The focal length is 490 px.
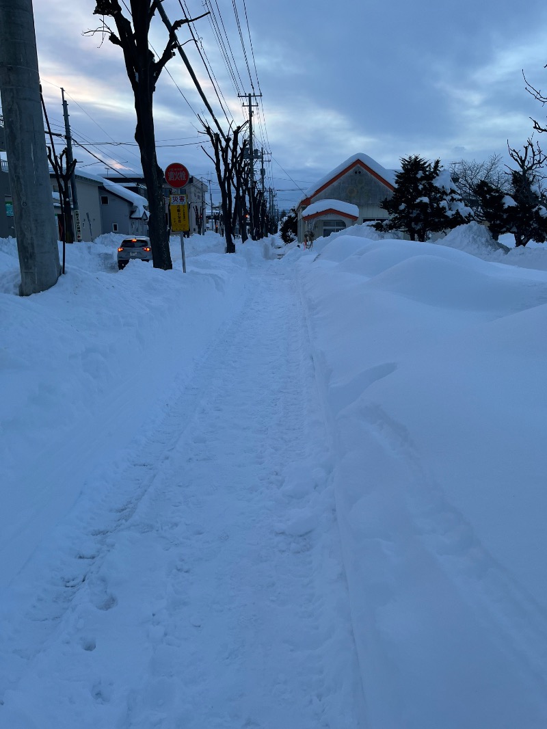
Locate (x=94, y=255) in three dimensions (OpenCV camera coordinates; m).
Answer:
(-10.08, -6.15, 27.56)

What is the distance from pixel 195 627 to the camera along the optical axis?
8.38 ft

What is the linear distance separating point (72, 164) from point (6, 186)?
652 inches

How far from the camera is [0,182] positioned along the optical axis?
1166 inches

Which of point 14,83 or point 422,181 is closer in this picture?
point 14,83

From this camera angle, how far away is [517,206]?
61.0ft

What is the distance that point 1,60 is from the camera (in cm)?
549

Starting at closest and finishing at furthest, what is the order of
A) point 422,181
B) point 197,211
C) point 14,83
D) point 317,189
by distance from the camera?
point 14,83 → point 422,181 → point 317,189 → point 197,211

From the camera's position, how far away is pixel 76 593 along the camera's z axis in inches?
108

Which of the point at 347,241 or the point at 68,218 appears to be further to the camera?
the point at 68,218

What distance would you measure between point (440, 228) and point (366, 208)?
1988 cm

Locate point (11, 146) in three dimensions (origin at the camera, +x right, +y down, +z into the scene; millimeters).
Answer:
(-2936, -2445, 5488)

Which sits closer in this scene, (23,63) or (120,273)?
(23,63)

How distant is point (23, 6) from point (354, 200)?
39.4m

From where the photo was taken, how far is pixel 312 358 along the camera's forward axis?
7.13 m

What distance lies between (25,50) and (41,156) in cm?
115

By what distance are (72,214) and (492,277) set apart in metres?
30.9

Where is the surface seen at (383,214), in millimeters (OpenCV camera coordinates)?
(9639, -13182, 42938)

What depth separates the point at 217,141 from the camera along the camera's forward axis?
1159 inches

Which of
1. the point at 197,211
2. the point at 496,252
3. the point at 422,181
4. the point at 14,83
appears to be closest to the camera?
the point at 14,83

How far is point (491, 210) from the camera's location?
63.1ft

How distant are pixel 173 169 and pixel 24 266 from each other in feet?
22.9

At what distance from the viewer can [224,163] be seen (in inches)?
1205
